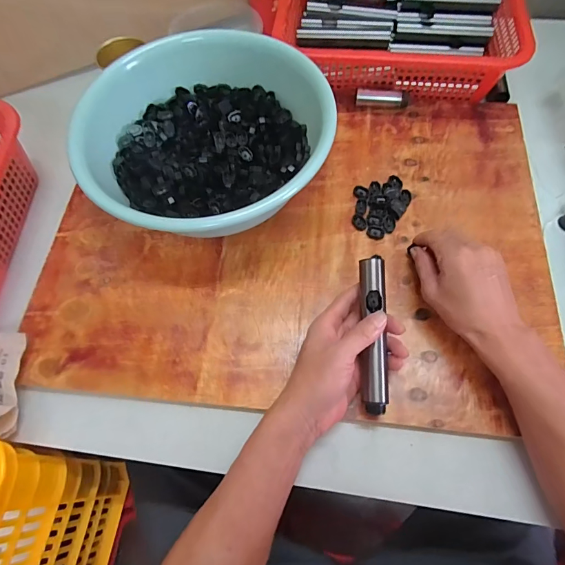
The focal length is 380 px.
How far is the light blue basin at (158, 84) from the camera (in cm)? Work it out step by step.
Edges: (69, 133), (336, 133)
Actual size: about 32.7 cm
Apparent size = 336 - 69 = 267 px
Depth = focal length * actual size / apparent size = 380 * 32.7 / 267 = 46.5 cm
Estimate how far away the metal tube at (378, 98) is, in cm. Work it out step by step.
Edges: (355, 97), (408, 99)
Actual size: about 7.5 cm
Apparent size = sqrt((408 - 355)^2 + (99 - 97)^2) = 53 px
Depth = focal length * actual size / apparent size = 380 * 7.5 / 53 = 53.8 cm
